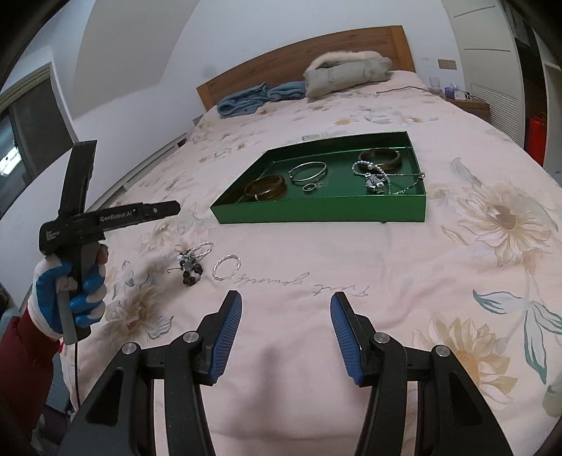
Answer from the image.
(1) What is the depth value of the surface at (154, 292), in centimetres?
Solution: 26.5 centimetres
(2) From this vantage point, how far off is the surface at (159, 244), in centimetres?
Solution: 36.3 centimetres
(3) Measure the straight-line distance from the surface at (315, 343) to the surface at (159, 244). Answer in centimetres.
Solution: 34.4 centimetres
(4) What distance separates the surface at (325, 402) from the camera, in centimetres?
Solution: 11.5 centimetres
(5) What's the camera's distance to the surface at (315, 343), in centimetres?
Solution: 15.3 centimetres
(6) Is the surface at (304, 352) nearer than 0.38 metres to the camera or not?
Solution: yes
